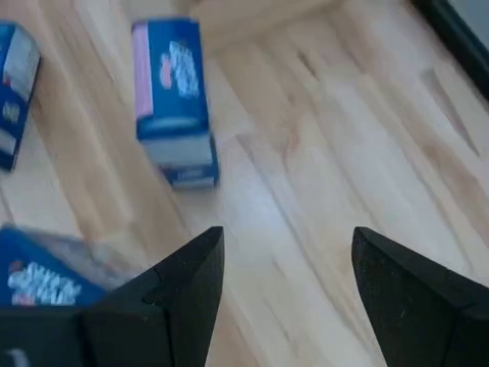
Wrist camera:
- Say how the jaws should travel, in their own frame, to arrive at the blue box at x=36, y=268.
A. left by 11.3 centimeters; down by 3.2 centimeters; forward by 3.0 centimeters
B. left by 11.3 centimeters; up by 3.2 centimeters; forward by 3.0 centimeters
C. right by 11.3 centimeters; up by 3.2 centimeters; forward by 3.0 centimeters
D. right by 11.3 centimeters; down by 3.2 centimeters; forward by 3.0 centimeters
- A
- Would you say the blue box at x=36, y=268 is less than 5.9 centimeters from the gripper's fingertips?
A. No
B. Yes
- A
